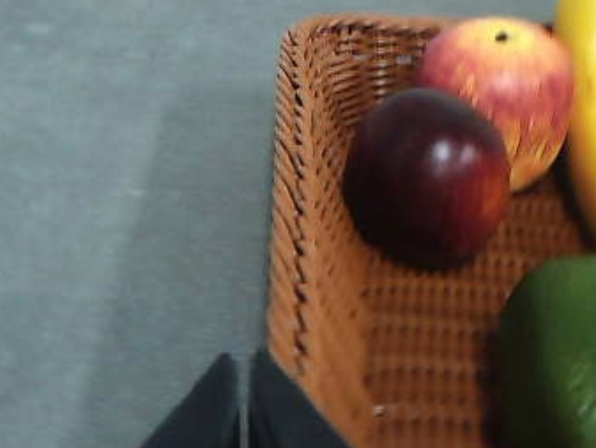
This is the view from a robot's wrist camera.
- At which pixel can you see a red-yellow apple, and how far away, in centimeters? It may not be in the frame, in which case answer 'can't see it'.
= (503,87), 33.1 centimetres
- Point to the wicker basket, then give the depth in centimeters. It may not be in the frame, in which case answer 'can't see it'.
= (324,291), 24.5 centimetres
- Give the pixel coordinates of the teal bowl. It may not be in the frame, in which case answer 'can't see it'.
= can't see it
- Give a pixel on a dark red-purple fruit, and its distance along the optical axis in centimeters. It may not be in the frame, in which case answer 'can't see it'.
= (425,179), 29.7 centimetres
